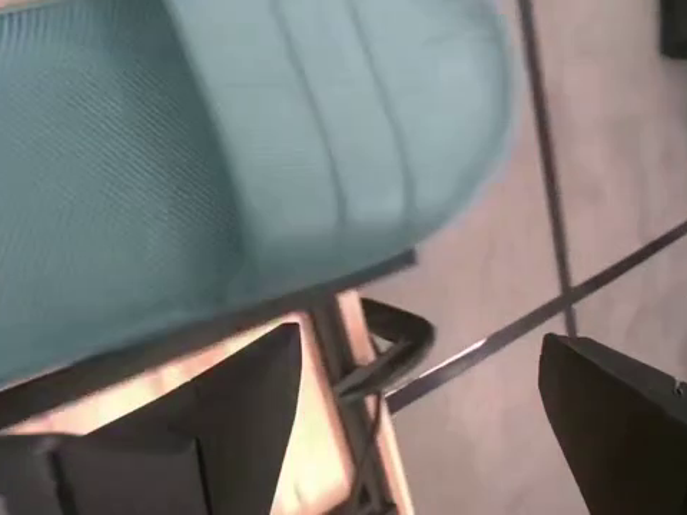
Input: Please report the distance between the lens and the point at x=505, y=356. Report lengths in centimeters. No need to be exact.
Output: 170 cm.
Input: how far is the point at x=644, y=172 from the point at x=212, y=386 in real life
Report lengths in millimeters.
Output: 2493 mm.
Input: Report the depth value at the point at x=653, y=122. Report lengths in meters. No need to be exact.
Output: 2.07 m.
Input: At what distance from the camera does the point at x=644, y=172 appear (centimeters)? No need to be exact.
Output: 207 cm.
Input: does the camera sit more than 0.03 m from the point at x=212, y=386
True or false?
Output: True.
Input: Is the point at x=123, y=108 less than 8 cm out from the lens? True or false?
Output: False.
